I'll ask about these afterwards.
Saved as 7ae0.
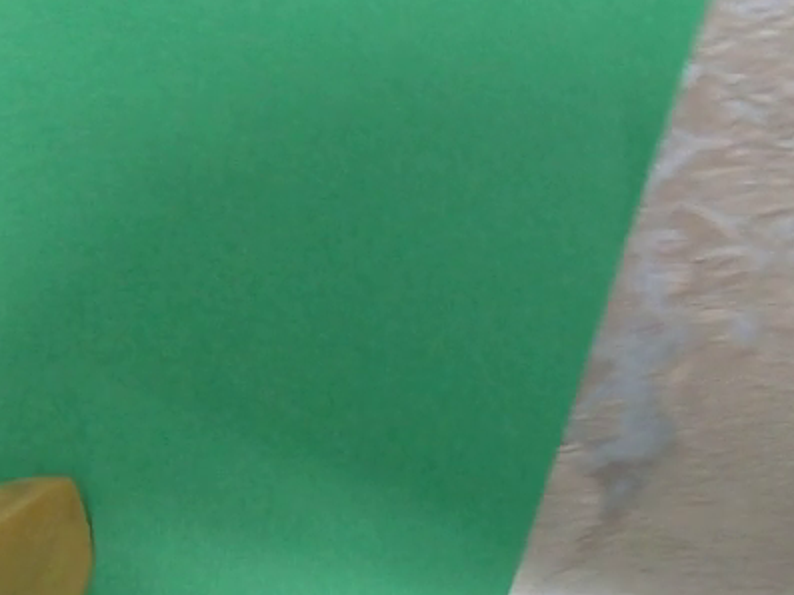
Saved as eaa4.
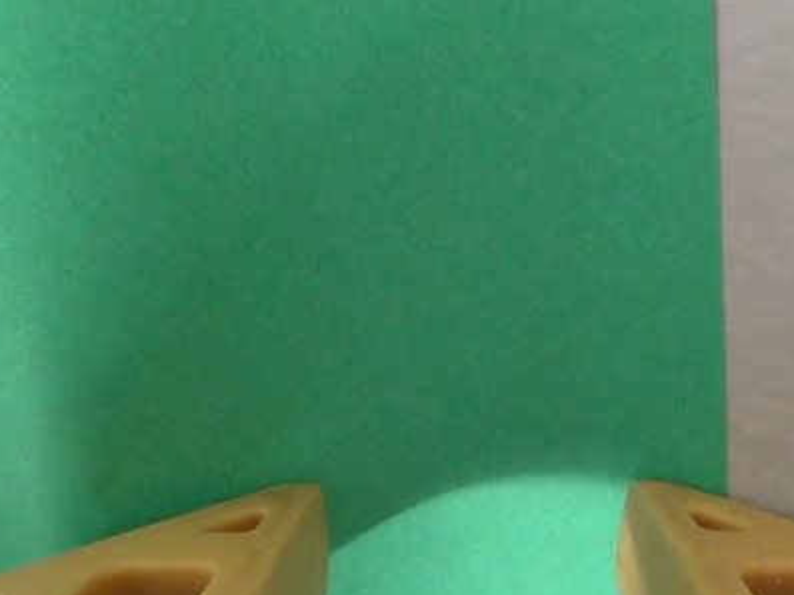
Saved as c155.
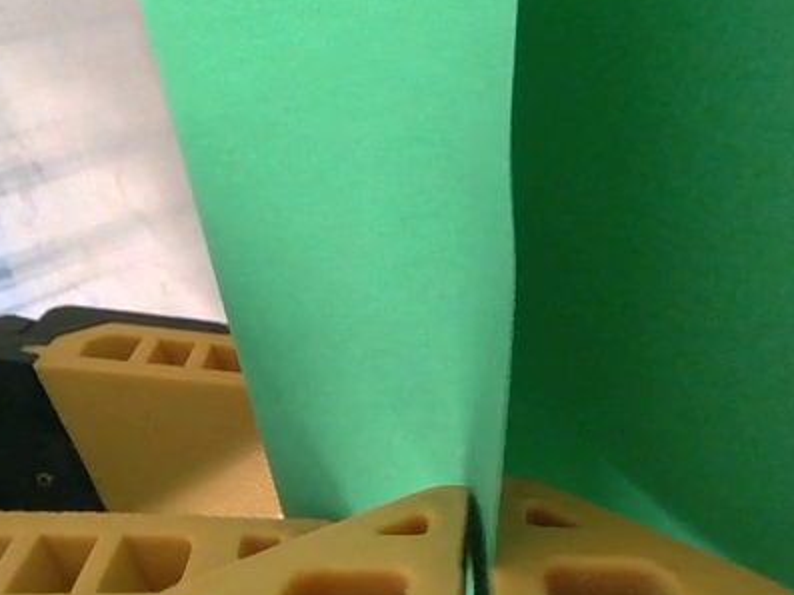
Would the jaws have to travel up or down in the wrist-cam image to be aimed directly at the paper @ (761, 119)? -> up
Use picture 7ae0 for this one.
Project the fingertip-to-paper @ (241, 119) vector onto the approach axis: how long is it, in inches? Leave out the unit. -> 0.7
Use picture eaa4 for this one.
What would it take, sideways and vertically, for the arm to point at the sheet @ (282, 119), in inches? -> left 0.8 and up 1.8
